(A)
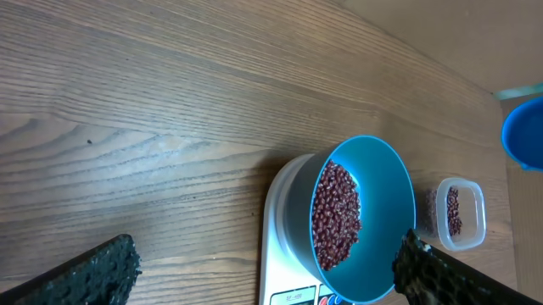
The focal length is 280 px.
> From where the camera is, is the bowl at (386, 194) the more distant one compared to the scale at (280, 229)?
Yes.
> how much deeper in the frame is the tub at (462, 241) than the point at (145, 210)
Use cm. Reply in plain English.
Looks like 22.1 centimeters.
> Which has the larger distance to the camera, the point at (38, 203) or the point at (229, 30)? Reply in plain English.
My answer is the point at (229, 30).
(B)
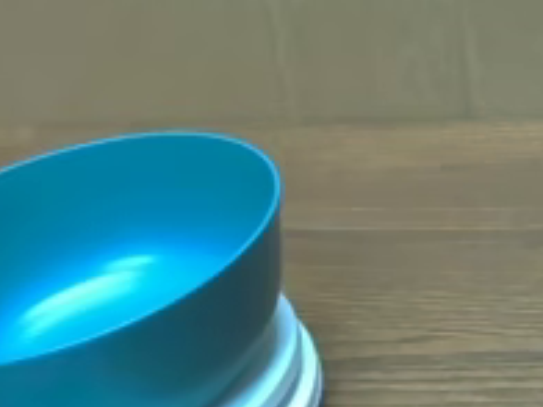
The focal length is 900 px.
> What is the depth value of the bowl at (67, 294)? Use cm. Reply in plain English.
43.6 centimeters or so.
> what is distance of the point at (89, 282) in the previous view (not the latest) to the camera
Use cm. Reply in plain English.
It's about 7.2 centimeters away.
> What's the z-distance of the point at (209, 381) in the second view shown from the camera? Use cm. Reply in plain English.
Its depth is about 33.2 centimeters.
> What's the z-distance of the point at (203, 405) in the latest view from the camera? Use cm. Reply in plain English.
Looks like 33.9 centimeters.
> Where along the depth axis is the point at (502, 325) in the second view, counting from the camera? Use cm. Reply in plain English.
About 41.7 centimeters from the camera.
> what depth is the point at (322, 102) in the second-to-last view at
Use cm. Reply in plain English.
40.4 centimeters.
